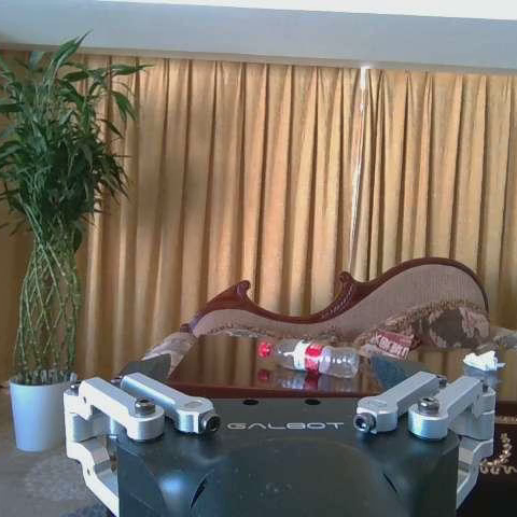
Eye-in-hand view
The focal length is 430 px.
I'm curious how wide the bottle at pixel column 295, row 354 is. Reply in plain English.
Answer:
Measured across, the bottle at pixel column 295, row 354 comes to 0.06 m.
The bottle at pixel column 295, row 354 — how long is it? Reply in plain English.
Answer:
The longest visible dimension of the bottle at pixel column 295, row 354 is 0.22 m.
